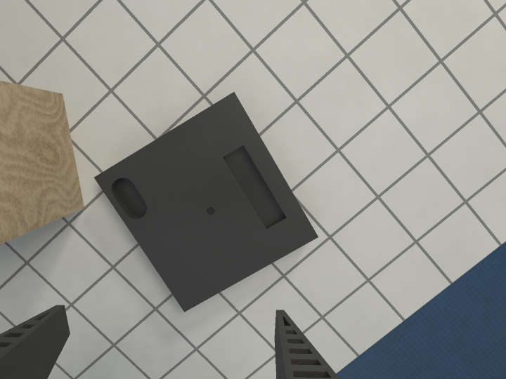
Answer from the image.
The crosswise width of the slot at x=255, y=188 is 2 centimeters.
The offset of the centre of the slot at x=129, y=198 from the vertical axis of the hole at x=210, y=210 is 7 centimeters.
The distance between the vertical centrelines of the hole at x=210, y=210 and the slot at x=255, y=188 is 4 centimeters.
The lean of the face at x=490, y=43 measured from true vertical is 90 degrees.
